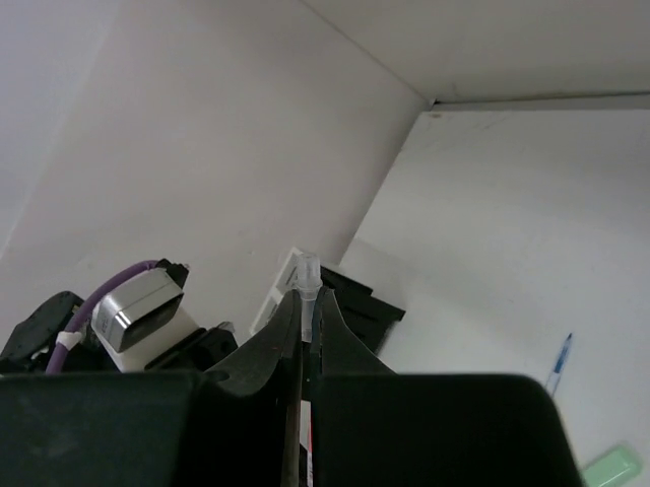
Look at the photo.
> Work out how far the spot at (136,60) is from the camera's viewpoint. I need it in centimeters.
~65.1 cm.
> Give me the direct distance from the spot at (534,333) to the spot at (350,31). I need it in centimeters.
~60.9 cm.
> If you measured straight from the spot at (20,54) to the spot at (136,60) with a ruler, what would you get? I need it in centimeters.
~16.0 cm.
